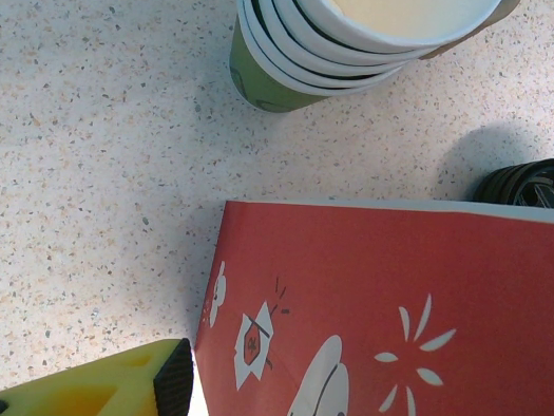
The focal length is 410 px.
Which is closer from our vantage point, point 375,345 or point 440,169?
point 375,345

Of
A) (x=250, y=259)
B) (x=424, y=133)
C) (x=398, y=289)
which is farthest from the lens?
(x=424, y=133)

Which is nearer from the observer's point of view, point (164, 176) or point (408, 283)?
point (408, 283)

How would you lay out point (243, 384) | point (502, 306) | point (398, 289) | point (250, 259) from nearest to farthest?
point (502, 306), point (398, 289), point (243, 384), point (250, 259)

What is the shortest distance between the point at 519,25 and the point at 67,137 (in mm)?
378

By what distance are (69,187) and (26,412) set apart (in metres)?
0.231

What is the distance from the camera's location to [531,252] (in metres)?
0.052

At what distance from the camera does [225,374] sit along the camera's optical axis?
18.7 centimetres

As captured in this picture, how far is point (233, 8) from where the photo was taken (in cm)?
29.1

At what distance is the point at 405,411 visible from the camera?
6.6cm

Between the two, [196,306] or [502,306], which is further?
[196,306]

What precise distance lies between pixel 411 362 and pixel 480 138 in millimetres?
328

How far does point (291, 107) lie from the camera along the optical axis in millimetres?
261

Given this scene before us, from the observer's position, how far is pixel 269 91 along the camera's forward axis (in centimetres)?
23.0

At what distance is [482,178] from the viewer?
35.0 centimetres

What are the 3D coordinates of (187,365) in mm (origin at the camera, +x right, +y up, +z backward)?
(-20, -34, -89)

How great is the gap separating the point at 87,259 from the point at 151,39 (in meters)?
0.153

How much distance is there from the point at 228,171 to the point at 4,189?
0.143 m

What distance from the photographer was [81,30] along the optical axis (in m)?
0.264

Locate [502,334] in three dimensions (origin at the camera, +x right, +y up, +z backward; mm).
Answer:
(30, -16, -54)

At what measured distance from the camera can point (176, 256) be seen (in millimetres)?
283

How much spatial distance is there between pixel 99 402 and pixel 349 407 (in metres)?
0.049

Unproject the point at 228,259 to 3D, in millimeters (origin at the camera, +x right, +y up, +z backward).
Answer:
(-28, -29, -236)
